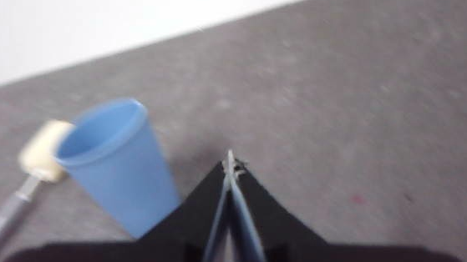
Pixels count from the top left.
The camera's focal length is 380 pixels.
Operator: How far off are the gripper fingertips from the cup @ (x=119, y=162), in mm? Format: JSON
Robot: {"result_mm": 185}
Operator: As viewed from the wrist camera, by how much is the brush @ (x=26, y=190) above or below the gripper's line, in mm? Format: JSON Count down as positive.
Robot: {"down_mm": 198}
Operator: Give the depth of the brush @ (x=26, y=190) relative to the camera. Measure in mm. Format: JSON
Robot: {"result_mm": 459}
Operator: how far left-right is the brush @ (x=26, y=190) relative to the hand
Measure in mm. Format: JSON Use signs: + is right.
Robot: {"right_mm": -245}
